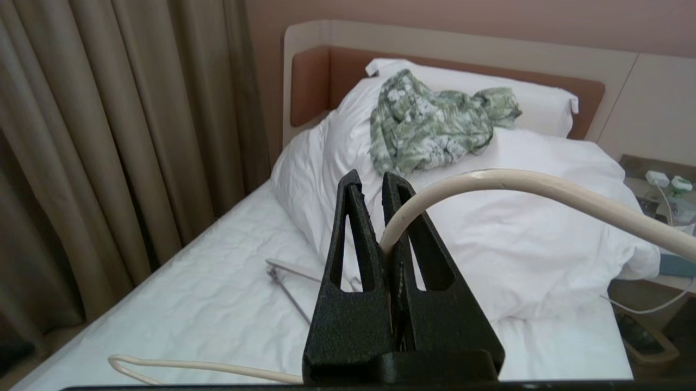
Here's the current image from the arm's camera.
Q1. Guess how far point (565, 97) is from the lens.
A1. approximately 1.274 metres

Q2. Guess how far point (614, 105) is from the lens.
A2. approximately 1.372 metres

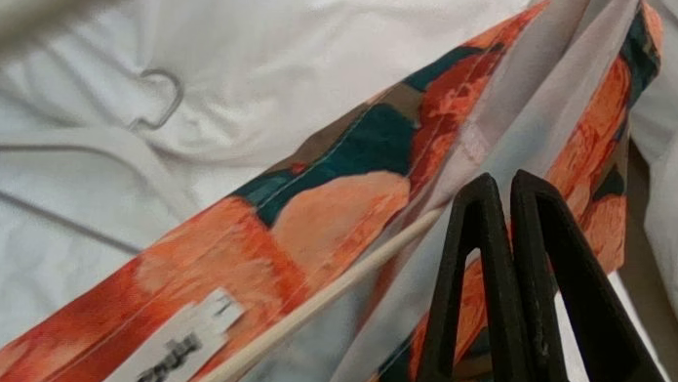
Q3. Guess how far point (658, 220) is from the lens.
A3. approximately 1.219 metres

Q4. Guess how far point (657, 247) is from the lens.
A4. approximately 1.222 metres

